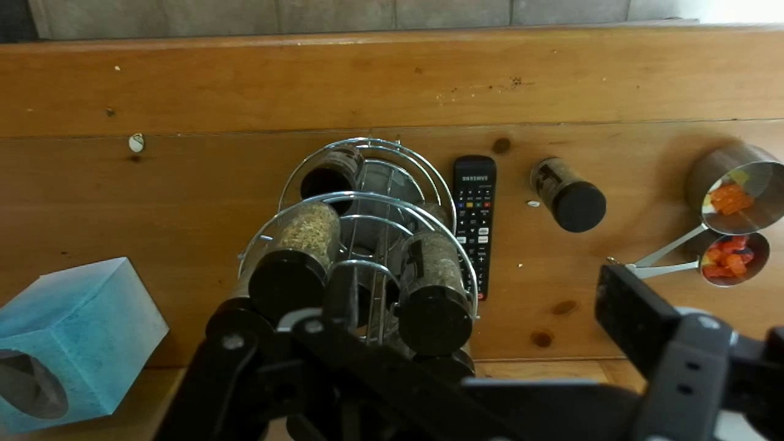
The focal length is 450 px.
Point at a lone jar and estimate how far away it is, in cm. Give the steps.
Position in the image: (567, 195)
Opposite edges: (550, 211), (582, 179)
Size in the image = sqrt((582 - 550)**2 + (211 - 179)**2) = 45 px
Physical size ~ 3.8 cm
Distance = focal length * physical size / size in the image = 450 * 3.8 / 45 = 38.0 cm
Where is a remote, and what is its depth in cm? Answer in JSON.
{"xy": [475, 217], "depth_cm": 46.4}
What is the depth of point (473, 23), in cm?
116.8
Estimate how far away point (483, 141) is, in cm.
45.0
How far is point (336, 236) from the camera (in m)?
0.31
